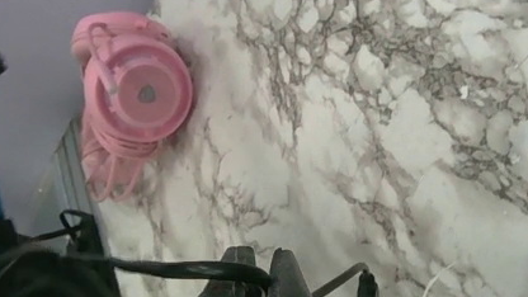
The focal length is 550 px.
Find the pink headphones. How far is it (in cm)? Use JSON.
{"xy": [135, 74], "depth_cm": 51.2}
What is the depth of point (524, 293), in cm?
28.0
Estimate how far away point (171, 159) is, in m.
0.58
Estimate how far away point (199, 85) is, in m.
0.56
